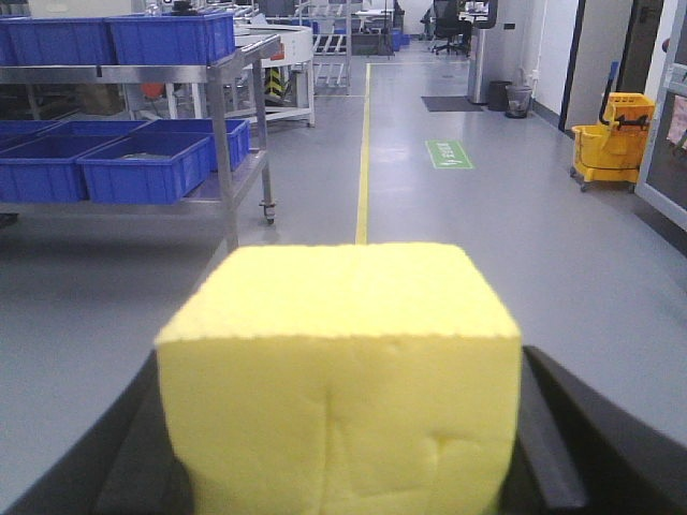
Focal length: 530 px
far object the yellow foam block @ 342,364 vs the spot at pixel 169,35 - the spot at pixel 169,35
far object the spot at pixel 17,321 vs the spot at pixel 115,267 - the spot at pixel 115,267
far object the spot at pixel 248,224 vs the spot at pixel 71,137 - the spot at pixel 248,224
